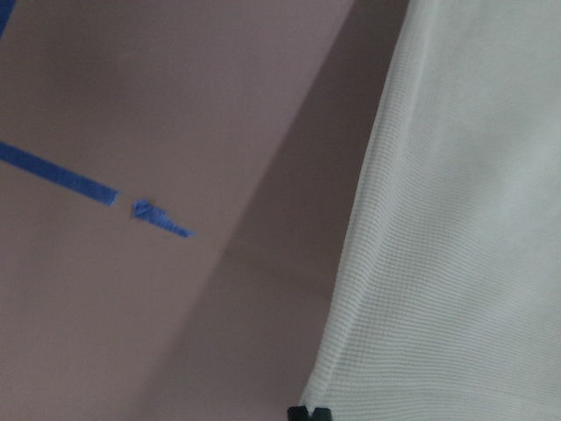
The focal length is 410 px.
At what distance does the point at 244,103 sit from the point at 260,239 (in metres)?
0.082

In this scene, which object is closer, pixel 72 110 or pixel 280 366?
pixel 72 110

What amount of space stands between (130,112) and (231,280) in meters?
0.114

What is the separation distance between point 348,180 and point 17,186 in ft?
0.626

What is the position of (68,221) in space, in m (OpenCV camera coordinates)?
(-0.122, 0.005, 0.234)

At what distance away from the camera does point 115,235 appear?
0.782 feet

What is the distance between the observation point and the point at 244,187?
0.245 meters

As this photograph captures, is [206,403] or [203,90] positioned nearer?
[203,90]

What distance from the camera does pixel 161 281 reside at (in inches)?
9.65

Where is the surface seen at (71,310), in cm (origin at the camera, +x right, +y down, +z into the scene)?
(-12.4, 5.8, 24.0)

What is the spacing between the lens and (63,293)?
0.239m

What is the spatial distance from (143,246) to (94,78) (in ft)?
0.324

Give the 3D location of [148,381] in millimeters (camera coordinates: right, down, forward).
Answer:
(-82, 104, 252)

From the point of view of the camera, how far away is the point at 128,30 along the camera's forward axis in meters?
0.227

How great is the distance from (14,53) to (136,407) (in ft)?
0.711

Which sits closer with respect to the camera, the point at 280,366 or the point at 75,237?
the point at 75,237

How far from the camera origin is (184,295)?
0.248 meters

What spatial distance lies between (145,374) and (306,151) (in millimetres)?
169

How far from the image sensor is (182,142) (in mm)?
237

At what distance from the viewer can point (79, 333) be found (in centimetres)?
24.3

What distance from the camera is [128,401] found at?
0.252 metres
